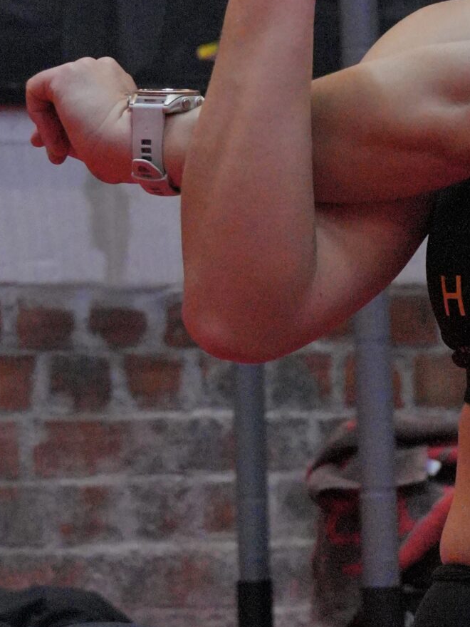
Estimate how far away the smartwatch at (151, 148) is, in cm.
208.0
